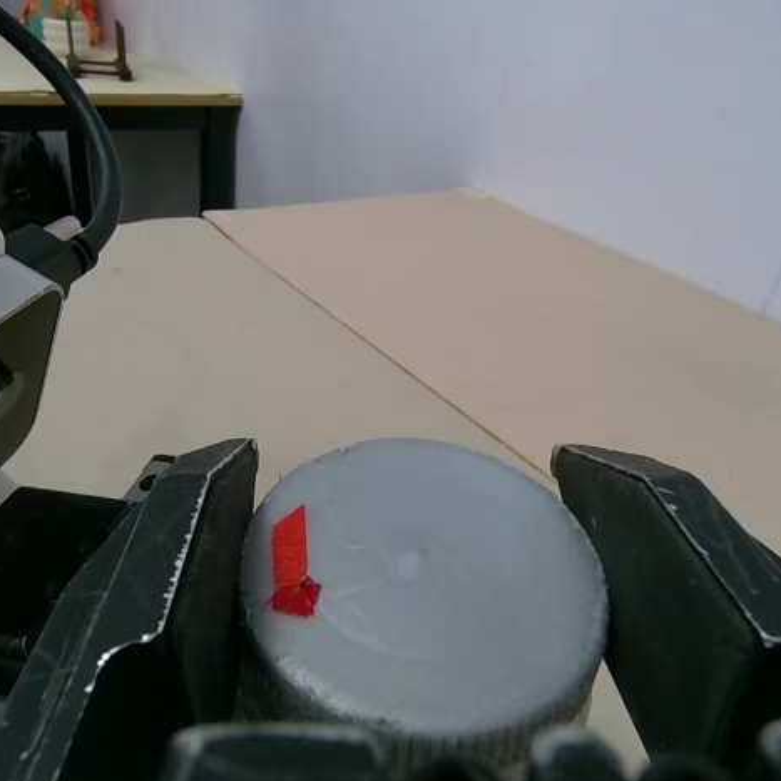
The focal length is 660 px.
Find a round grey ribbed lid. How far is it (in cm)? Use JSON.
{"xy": [425, 592], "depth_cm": 7.5}
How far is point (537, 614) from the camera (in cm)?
7.4
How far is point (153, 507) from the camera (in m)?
0.074
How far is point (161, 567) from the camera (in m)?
0.064
